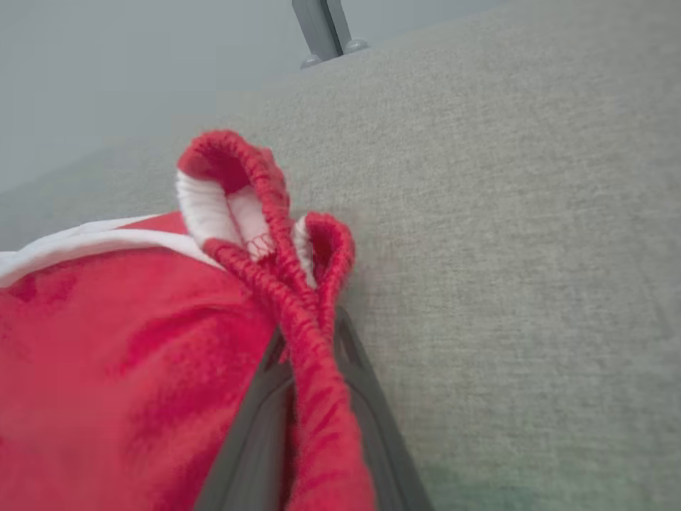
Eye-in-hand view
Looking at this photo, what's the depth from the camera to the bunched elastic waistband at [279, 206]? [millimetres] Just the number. 99
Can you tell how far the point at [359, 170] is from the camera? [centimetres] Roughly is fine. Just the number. 16
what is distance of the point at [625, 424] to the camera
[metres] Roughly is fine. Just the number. 0.08
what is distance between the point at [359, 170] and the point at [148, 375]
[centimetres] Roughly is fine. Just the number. 12
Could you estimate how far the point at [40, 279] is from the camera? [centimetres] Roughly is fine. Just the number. 17
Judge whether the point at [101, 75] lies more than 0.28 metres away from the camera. Yes
